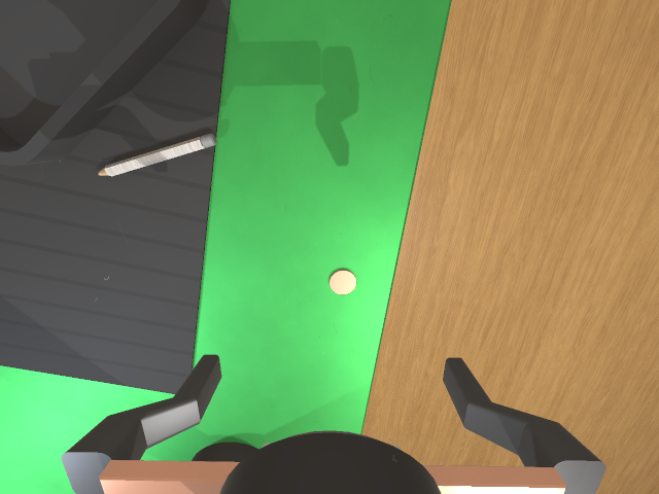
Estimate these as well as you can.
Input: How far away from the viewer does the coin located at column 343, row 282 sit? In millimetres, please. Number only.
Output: 247
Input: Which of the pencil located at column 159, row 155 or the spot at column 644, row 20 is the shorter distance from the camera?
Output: pencil located at column 159, row 155
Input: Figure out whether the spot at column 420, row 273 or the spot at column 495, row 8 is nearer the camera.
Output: spot at column 495, row 8
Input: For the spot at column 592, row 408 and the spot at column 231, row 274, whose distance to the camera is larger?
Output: spot at column 592, row 408
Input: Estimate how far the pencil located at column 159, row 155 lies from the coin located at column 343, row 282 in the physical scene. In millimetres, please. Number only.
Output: 157
